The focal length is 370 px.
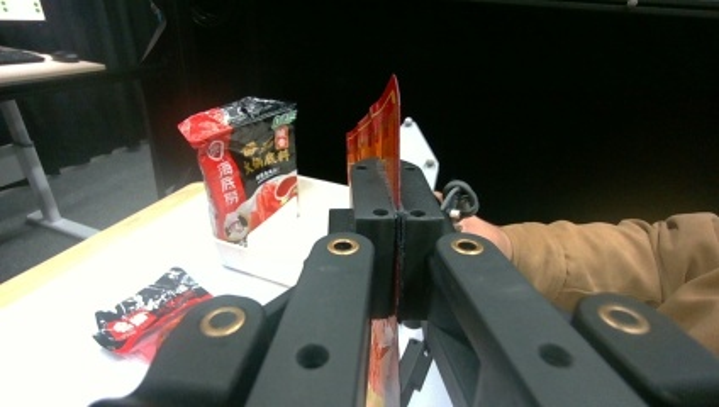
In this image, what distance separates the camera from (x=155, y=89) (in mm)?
1370

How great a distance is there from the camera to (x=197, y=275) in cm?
48.1

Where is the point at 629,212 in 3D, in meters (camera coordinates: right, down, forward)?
(0.735, 0.024, 0.992)

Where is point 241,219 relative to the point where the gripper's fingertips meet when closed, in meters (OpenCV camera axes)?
(-0.157, 0.025, 0.369)

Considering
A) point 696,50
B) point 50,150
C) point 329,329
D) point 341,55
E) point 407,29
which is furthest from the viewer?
point 50,150

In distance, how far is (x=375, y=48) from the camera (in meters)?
1.11

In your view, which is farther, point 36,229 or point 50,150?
point 50,150

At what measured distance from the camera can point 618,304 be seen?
0.198 feet

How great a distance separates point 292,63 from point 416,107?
459 millimetres

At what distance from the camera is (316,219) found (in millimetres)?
566

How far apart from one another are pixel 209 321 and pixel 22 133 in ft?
6.22

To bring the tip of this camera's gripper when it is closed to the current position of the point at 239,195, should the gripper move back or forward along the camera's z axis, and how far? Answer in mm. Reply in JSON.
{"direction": "forward", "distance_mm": 358}

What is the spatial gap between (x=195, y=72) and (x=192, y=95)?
0.09 meters

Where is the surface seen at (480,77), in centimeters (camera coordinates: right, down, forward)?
(33.4, -34.9, 101.0)

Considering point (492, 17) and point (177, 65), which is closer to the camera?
point (492, 17)

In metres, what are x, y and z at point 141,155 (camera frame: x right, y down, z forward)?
(-1.421, -0.319, 2.389)

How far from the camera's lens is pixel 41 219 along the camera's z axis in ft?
5.33

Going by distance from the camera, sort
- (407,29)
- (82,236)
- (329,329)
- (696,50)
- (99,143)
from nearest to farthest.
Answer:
(329,329)
(696,50)
(407,29)
(82,236)
(99,143)

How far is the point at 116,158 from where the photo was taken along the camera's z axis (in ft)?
7.57

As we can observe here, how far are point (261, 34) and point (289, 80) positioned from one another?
0.18 metres

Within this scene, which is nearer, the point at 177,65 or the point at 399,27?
the point at 399,27

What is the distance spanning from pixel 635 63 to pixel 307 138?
96.8 centimetres

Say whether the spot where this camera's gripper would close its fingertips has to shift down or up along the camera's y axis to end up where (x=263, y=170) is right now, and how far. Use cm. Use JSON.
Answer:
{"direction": "up", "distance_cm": 4.0}

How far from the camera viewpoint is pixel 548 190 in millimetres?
1052

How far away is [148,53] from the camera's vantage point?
134.9 centimetres

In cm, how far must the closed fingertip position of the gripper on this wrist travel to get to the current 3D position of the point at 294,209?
46.0

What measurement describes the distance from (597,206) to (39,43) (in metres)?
2.49
